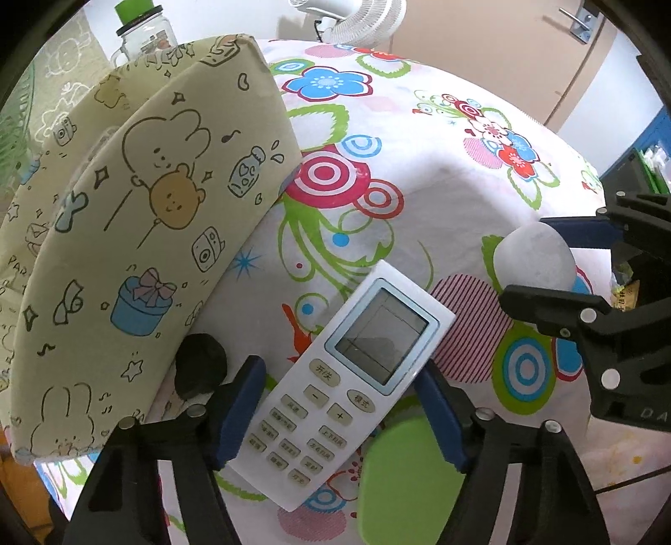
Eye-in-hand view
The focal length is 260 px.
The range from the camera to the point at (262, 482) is 0.088 meters.
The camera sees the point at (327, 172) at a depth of 0.150 meters.
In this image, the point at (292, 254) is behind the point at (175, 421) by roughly 0.071 meters.
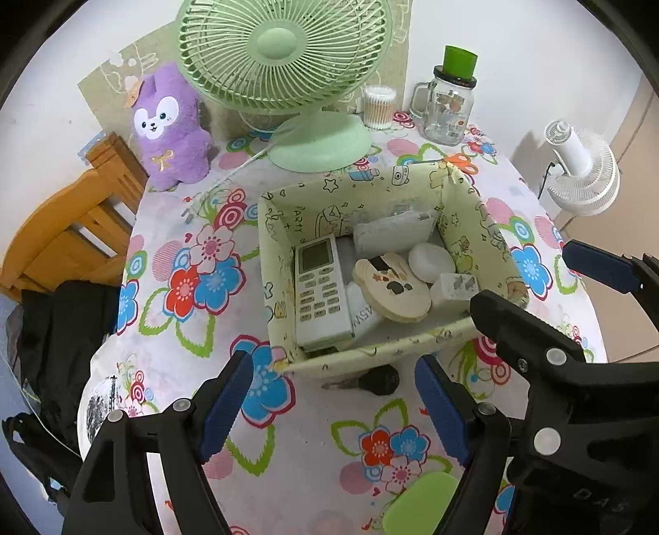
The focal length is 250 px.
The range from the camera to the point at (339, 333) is 0.183 meters.
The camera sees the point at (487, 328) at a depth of 0.087 meters.
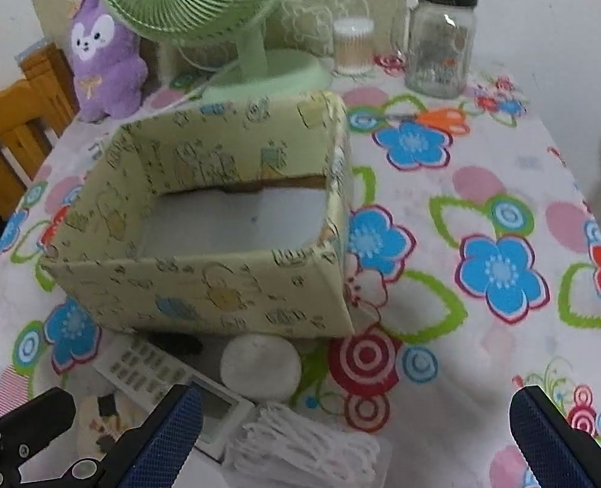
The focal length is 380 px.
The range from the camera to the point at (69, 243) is 0.230 meters.
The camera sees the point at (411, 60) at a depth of 0.406 meters.
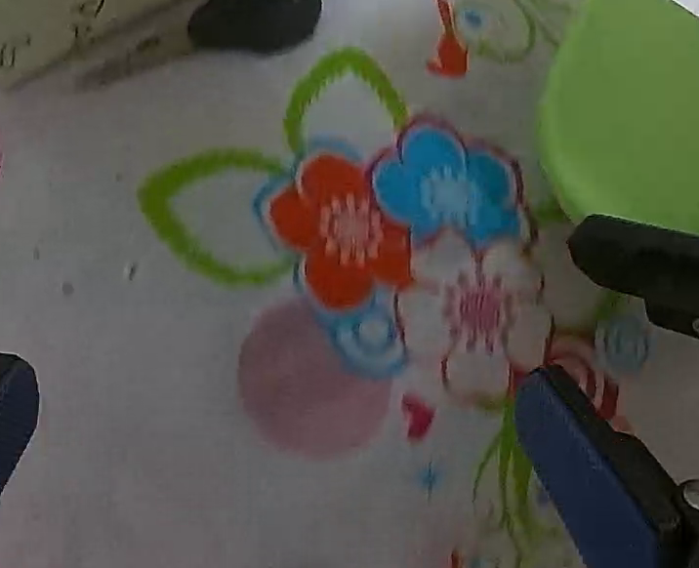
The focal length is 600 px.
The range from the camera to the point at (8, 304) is 0.130 meters.
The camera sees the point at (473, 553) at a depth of 0.133 meters.
